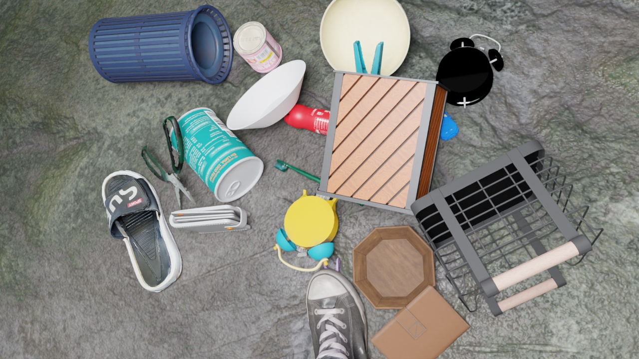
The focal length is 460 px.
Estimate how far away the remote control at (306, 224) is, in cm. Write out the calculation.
Opposite edges: (306, 190), (306, 249)
Actual size across the line of sight ≈ 10.0 cm
Apparent size = 249 − 190 = 59 px
Depth = focal length × actual size / apparent size = 460 × 10.0 / 59 = 78.0 cm
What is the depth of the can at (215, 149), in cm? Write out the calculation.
Opposite edges: (178, 118), (250, 190)
Actual size across the line of sight ≈ 17.9 cm
Apparent size = √((250 − 178)² + (190 − 118)²) = 102 px
Depth = focal length × actual size / apparent size = 460 × 17.9 / 102 = 80.7 cm
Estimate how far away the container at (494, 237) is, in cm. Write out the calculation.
Opposite edges: (447, 278), (587, 206)
Actual size across the line of sight ≈ 19.7 cm
Apparent size = √((587 − 447)² + (278 − 206)²) = 157 px
Depth = focal length × actual size / apparent size = 460 × 19.7 / 157 = 57.7 cm
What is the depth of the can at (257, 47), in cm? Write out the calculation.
Opposite edges: (238, 27), (277, 67)
Actual size across the line of sight ≈ 10.1 cm
Apparent size = √((277 − 238)² + (67 − 27)²) = 56 px
Depth = focal length × actual size / apparent size = 460 × 10.1 / 56 = 83.0 cm
